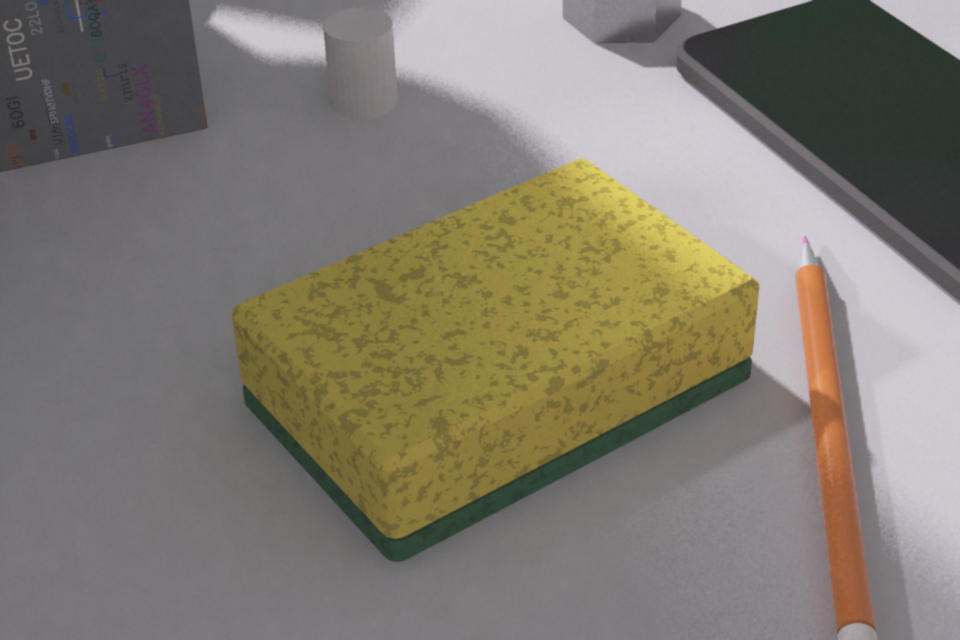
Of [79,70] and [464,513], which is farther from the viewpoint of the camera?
[79,70]

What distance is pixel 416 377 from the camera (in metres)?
0.352

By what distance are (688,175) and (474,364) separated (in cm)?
12.9

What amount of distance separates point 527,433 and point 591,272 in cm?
4.6

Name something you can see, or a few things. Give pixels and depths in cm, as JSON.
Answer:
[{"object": "pen", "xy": [833, 455], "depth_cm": 36.2}]

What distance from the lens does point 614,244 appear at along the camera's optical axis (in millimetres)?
386

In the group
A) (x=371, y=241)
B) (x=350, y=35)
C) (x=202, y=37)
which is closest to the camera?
(x=371, y=241)

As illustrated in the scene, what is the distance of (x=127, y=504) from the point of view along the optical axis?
0.366m

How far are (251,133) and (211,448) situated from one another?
0.131m

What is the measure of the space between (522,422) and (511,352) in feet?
0.055

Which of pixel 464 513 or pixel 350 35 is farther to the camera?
pixel 350 35

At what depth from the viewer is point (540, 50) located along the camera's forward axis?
0.514 m

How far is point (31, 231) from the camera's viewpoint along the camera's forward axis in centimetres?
44.6

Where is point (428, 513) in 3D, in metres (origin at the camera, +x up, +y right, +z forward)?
(-0.040, -0.011, 0.346)

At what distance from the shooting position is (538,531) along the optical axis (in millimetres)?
356

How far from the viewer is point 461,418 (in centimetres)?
34.1

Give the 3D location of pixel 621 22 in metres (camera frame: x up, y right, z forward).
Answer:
(0.090, 0.043, 0.511)

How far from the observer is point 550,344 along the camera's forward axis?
359 millimetres
